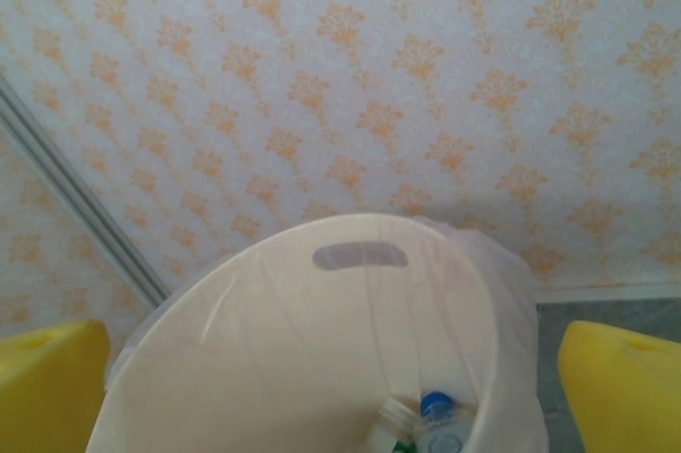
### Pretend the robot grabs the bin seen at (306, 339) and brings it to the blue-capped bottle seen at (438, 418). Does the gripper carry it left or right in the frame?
right

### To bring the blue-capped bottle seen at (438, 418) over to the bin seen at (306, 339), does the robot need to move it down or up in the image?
up

